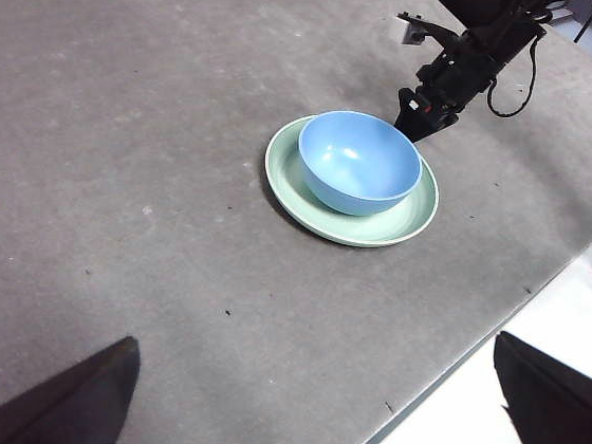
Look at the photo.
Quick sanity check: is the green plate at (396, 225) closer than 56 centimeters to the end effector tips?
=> Yes.
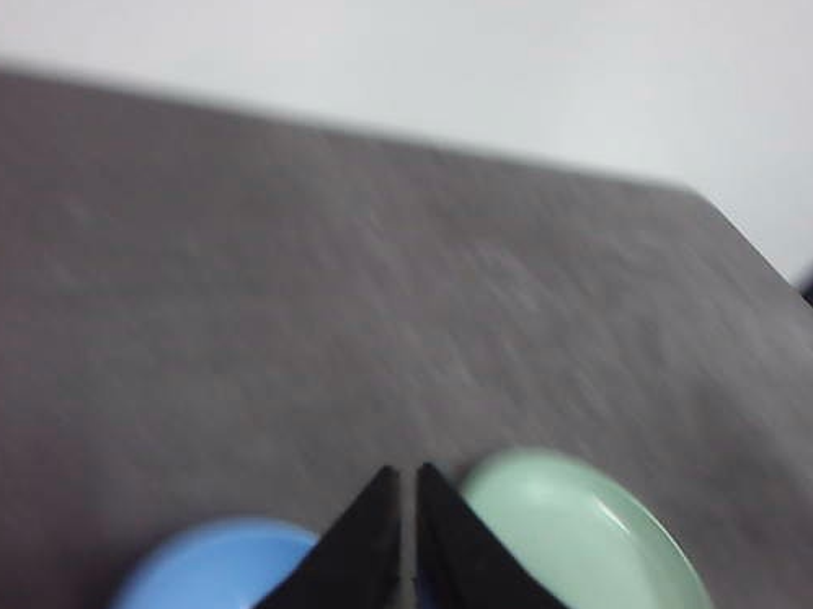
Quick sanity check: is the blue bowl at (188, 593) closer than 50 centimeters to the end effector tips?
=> Yes.
